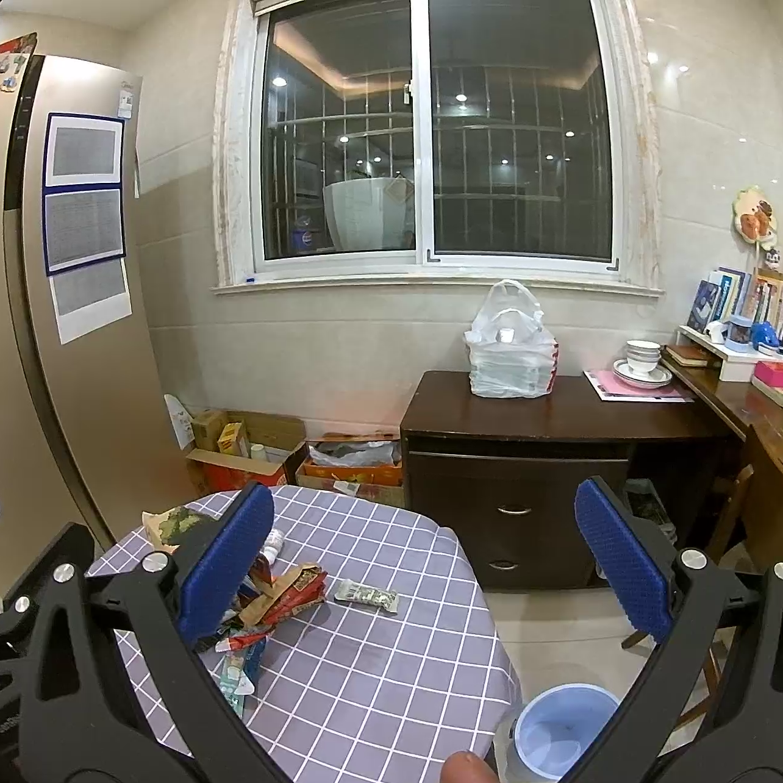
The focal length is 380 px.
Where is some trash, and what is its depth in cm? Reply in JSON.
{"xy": [356, 593], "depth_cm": 38.3}
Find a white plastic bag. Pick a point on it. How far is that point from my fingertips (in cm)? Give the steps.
Where the fingertips would meet: pixel (427, 481), depth ≈ 12.9 cm
White plastic bag: pixel (512, 350), depth ≈ 99.8 cm
Forward = object depth - fingertip depth = 99.8 - 12.9 = 86.9 cm
Right of the fingertips ≈ 23.6 cm
Down from the fingertips ≈ -10.7 cm
Distance = sqrt(forward^2 + right^2 + down^2) = sqrt(86.9^2 + 23.6^2 + (-10.7)^2) = 90.7 cm
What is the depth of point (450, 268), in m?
1.214
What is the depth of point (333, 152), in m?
1.230
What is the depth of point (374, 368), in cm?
133.7
